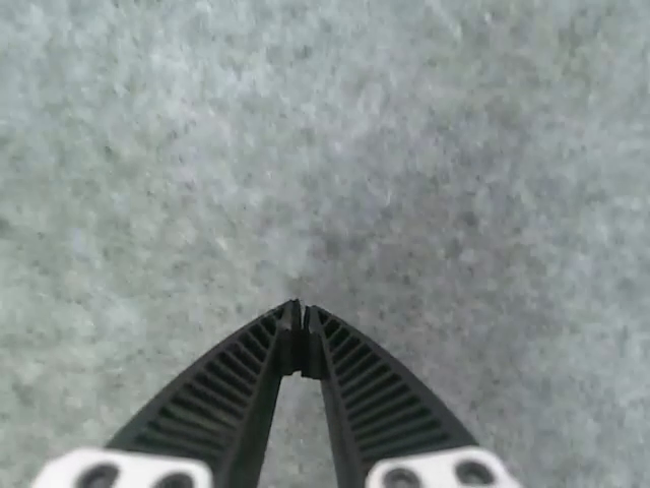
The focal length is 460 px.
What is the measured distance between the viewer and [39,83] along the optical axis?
5.89 inches

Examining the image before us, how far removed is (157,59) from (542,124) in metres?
0.127

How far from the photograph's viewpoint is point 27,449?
143 mm

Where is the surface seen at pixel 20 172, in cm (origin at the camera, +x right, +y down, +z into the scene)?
(-10.1, -2.3, 14.8)

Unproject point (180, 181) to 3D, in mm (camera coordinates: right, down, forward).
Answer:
(-50, -20, 148)

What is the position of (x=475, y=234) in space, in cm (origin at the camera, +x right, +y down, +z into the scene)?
(4.5, -0.3, 14.7)

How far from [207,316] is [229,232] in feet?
0.090

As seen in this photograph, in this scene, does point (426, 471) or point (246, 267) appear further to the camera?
point (246, 267)

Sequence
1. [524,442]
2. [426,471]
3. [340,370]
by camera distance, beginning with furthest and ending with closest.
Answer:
[524,442]
[340,370]
[426,471]

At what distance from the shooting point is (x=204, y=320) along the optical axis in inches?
5.72

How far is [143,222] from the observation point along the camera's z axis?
14.7cm

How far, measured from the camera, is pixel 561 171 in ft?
0.488

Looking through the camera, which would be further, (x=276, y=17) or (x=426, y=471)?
(x=276, y=17)

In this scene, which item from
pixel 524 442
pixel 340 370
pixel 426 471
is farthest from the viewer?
pixel 524 442

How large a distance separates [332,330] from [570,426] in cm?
8.6

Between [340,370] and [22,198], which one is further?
[22,198]

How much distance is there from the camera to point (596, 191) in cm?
14.8

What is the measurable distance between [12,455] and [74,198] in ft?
0.273

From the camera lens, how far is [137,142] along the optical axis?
0.487 feet

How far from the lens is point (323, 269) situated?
14.6cm

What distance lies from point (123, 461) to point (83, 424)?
0.087 meters

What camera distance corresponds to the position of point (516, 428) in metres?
0.144

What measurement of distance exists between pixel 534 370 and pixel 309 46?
127 millimetres
